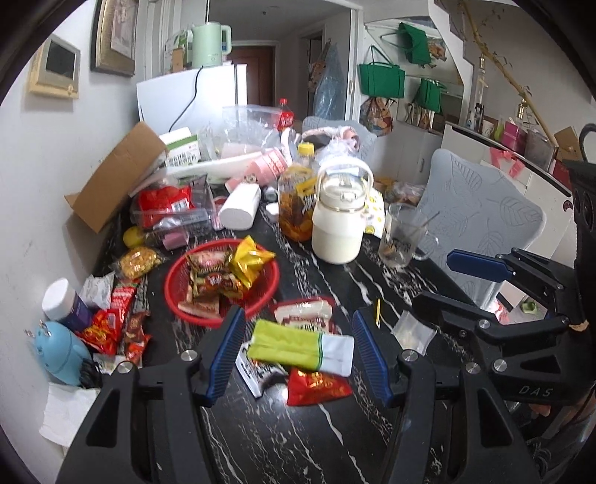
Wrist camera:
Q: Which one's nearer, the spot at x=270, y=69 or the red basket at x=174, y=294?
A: the red basket at x=174, y=294
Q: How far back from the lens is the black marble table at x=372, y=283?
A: roughly 40.5 cm
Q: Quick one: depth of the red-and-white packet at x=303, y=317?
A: roughly 29.7 cm
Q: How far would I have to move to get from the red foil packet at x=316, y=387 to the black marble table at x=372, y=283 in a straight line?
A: roughly 22.9 cm
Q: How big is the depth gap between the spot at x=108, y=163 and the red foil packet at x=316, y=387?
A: roughly 6.7 cm
